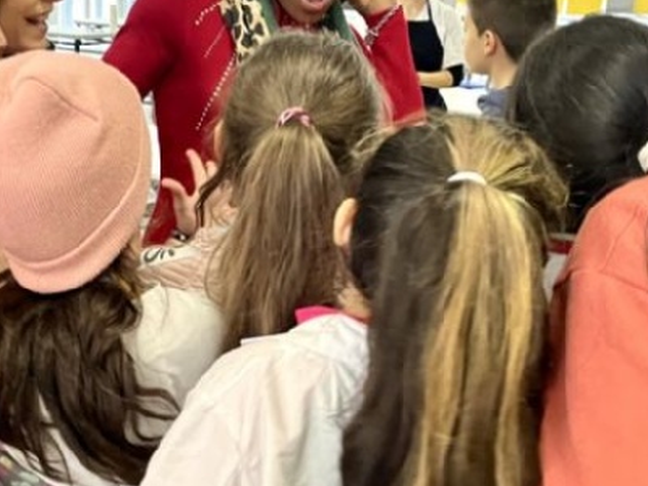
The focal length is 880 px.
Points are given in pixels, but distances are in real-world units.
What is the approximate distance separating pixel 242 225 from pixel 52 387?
298 millimetres

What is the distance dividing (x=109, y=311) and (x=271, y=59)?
470 millimetres

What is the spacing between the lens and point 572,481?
78 cm

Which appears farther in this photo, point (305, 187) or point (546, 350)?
point (305, 187)

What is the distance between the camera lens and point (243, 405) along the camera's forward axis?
821mm

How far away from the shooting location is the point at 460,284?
75 cm

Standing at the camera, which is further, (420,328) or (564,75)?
(564,75)

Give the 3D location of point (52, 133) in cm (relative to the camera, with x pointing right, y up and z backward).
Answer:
(-28, 11, -88)

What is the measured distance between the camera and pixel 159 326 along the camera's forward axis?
95cm

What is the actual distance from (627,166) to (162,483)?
0.71 m

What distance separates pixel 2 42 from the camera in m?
1.20

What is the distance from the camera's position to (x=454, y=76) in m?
3.91

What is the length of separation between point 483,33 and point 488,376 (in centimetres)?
194

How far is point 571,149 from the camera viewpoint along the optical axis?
3.89 feet

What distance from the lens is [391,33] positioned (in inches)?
72.6

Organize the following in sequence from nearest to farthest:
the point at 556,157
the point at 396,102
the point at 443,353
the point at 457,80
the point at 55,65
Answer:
1. the point at 443,353
2. the point at 55,65
3. the point at 556,157
4. the point at 396,102
5. the point at 457,80

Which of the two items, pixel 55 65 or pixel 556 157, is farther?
pixel 556 157

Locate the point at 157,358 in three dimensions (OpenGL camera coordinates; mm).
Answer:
(-179, -125, -942)

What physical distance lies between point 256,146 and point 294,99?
0.12m

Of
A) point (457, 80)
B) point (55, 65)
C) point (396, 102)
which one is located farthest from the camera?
point (457, 80)

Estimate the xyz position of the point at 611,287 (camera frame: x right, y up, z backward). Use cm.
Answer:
(23, -4, -76)

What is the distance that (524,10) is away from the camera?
2.51m

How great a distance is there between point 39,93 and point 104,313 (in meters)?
0.24
